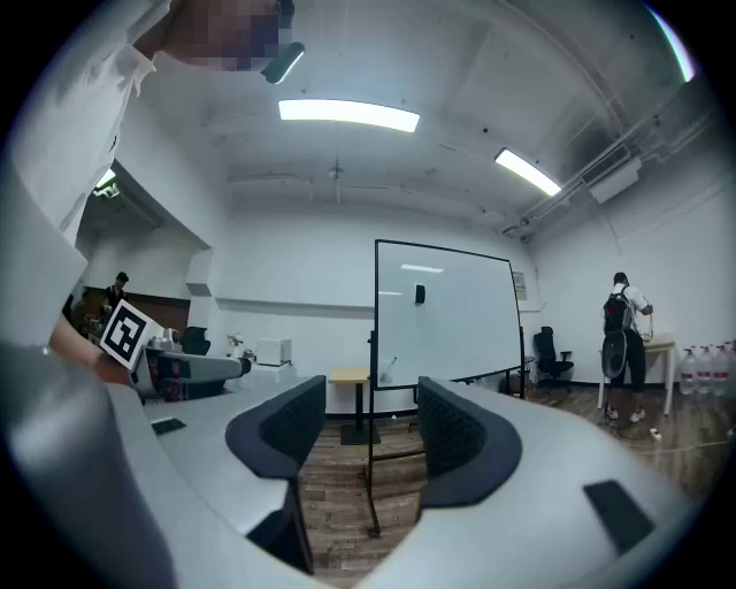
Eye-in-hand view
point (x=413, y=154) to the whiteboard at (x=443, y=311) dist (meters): 2.143
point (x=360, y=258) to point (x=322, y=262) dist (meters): 0.530
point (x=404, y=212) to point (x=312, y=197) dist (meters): 1.483
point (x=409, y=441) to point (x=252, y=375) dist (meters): 1.727
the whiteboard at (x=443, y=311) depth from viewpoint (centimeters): 107.5
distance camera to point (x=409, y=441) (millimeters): 1498
